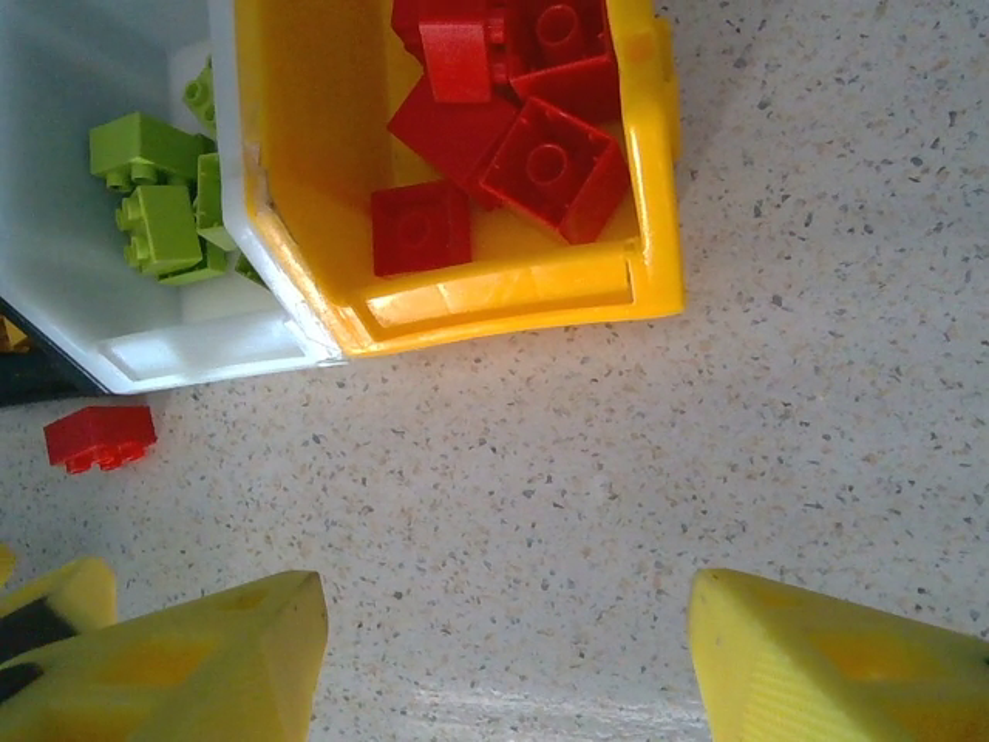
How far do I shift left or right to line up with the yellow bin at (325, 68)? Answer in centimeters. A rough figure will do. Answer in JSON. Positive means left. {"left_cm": 6}
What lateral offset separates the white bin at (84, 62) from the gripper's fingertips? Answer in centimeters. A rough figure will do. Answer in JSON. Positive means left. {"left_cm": 18}
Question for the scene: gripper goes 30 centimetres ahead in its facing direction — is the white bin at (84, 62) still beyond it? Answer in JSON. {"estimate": false}
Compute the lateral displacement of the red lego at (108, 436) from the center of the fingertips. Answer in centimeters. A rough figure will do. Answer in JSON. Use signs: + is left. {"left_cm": 18}
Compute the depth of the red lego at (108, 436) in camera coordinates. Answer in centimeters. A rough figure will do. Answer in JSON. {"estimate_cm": 27}
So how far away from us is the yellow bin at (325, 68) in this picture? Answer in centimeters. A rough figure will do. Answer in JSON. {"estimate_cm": 21}
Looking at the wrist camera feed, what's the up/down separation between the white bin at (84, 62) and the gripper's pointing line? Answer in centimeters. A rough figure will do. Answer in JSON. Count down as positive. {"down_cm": -8}
